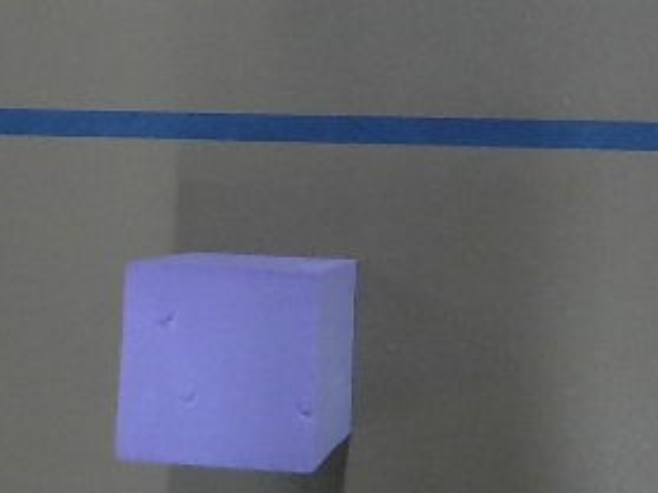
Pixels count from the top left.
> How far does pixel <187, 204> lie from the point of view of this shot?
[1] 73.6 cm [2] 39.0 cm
[2] 39.0 cm
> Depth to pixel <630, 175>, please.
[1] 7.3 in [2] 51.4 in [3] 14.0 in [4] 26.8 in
[3] 14.0 in
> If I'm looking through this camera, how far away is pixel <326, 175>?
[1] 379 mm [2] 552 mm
[1] 379 mm
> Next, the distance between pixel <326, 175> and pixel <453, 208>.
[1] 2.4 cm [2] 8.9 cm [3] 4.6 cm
[3] 4.6 cm
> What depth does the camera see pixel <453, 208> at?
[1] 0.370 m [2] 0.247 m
[1] 0.370 m
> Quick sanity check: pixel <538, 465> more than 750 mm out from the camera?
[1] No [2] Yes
[1] No
